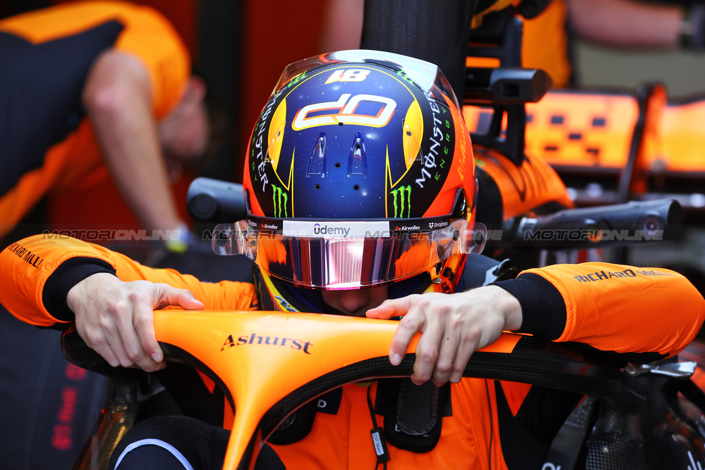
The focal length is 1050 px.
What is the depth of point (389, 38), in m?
1.300
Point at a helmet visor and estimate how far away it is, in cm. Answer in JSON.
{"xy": [347, 251], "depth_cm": 104.6}
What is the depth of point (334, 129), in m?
1.094
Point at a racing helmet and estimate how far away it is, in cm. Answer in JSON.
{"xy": [357, 179], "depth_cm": 107.6}
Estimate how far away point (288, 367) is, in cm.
89.5
